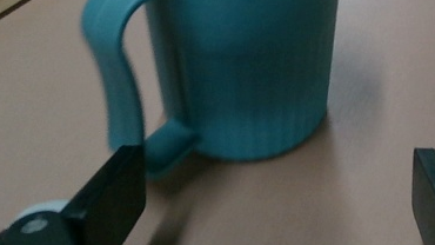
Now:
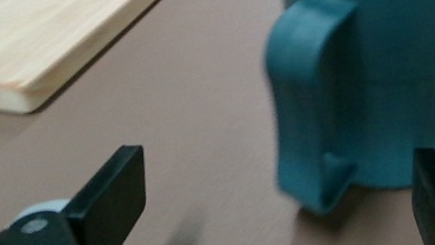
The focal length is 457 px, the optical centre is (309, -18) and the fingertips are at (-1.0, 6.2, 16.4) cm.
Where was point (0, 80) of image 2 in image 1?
out of view
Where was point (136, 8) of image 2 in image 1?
out of view
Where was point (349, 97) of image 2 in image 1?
[185, 68]
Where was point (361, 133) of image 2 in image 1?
[200, 104]
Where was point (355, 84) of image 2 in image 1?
[189, 56]
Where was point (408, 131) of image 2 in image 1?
[245, 106]
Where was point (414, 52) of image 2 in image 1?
[241, 28]
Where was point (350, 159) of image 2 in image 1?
[194, 129]
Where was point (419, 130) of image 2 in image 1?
[255, 106]
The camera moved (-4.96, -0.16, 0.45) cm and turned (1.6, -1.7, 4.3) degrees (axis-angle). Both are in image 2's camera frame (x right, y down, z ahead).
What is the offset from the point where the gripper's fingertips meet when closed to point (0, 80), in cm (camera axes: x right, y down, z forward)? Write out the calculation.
In image 1: out of view, so can't triangulate
Depth ≈ 21.8 cm
Right of the camera ≈ -14.9 cm
Down from the camera ≈ 4.7 cm
From the fingertips = (right, down, depth) - fingertips = (-14.9, 4.7, 21.8) - (-1.0, 6.2, 16.4) = (-13.9, -1.5, 5.4) cm
Between the fingers? no
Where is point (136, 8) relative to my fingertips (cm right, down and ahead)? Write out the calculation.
In image 1: out of view, so can't triangulate
Depth ≈ 29.7 cm
Right of the camera = (x - centre x) × depth / focal length = (136 - 309) × 29.7 / 457 = -11.2 cm
Down from the camera = (y - centre y) × depth / focal length = (8 - (-18)) × 29.7 / 457 = 1.7 cm
From the fingertips = (right, down, depth) - fingertips = (-11.2, 1.7, 29.7) - (-1.0, 6.2, 16.4) = (-10.2, -4.5, 13.3) cm
Between the fingers? no
